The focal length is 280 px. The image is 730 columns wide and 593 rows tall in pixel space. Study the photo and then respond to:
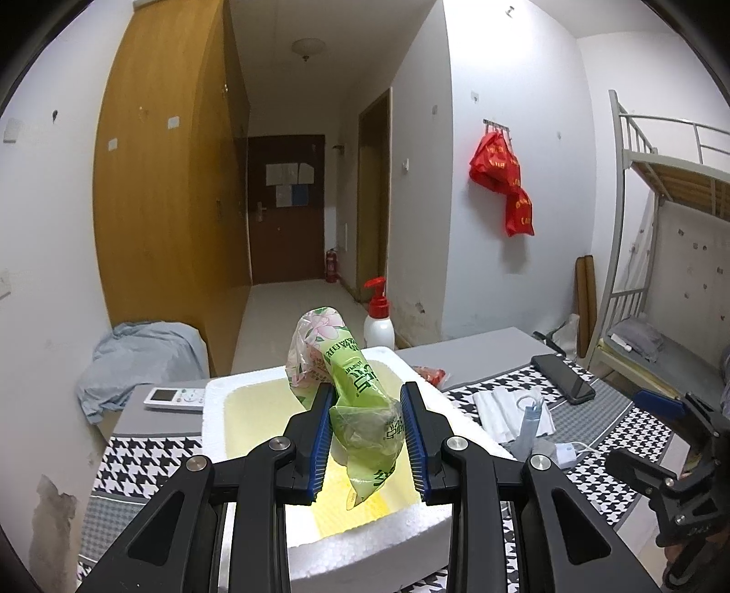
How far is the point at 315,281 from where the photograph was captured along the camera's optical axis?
12.548 ft

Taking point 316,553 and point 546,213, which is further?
point 546,213

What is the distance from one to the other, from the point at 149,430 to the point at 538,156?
213.6cm

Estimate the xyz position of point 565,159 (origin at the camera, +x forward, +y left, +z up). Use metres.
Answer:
(1.408, -1.438, 1.143)

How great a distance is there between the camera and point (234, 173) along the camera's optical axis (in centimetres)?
221.8

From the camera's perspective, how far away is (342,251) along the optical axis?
11.295ft

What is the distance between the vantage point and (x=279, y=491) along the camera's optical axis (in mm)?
63

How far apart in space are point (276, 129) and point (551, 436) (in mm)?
4018

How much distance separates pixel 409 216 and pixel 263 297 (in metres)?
2.141

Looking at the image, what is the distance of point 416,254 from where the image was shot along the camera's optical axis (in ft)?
5.649

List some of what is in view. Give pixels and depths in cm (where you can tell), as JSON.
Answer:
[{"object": "green tissue pack", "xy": [361, 402], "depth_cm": 10.5}, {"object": "houndstooth tablecloth", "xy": [639, 429]}, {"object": "open foam box", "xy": [228, 392], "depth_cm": 19.9}]

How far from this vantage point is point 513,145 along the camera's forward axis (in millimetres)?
1256

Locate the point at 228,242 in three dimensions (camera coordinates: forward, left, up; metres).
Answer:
(2.086, 1.153, 0.621)

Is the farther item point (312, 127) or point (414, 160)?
point (312, 127)

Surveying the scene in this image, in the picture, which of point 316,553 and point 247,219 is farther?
point 247,219

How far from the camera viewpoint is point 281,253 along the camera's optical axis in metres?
3.628

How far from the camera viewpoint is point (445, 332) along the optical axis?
1.571 m

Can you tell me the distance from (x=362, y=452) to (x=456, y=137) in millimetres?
1505
